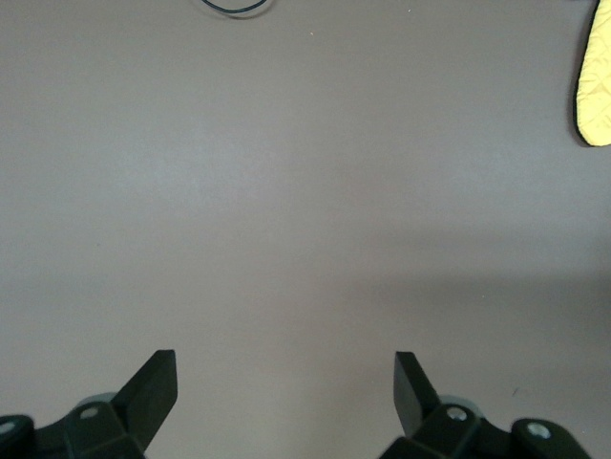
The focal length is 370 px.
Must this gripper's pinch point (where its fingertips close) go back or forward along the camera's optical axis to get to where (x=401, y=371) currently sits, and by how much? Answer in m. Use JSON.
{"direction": "back", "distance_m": 0.028}

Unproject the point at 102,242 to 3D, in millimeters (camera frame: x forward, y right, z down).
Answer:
(612, -342, 15)

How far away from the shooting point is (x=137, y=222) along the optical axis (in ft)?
1.994

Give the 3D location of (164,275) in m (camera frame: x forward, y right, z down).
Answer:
(0.615, -0.240, 0.070)

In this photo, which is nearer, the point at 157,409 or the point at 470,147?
the point at 157,409

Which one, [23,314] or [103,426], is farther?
[23,314]

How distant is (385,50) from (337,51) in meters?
0.075

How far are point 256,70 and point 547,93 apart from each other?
0.463 metres

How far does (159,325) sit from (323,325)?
0.905 feet

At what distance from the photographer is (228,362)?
627 millimetres

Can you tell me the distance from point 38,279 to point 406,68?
27.50 inches

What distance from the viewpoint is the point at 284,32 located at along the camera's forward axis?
0.578 metres

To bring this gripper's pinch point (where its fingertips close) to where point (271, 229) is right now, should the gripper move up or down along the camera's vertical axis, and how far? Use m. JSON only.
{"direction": "up", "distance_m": 0.070}

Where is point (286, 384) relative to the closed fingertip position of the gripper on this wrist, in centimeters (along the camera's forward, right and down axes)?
(46.5, -2.7, 19.5)

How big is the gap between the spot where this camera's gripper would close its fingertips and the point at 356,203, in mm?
458

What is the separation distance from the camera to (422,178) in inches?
23.44

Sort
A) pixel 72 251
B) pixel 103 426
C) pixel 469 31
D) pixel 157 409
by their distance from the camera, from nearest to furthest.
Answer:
pixel 103 426
pixel 157 409
pixel 469 31
pixel 72 251

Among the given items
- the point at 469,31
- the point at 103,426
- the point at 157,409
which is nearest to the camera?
the point at 103,426

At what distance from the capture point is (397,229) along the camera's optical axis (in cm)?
60.3

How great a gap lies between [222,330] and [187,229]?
0.179 m

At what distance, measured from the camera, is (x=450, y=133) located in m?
0.589

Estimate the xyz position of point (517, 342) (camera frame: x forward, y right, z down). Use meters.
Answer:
(0.618, 0.352, 0.183)

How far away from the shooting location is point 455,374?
2.046ft

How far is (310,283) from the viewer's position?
2.008ft

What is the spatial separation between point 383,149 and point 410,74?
125 millimetres

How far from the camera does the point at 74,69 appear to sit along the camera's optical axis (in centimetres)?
58.8

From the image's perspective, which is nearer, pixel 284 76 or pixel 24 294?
pixel 284 76
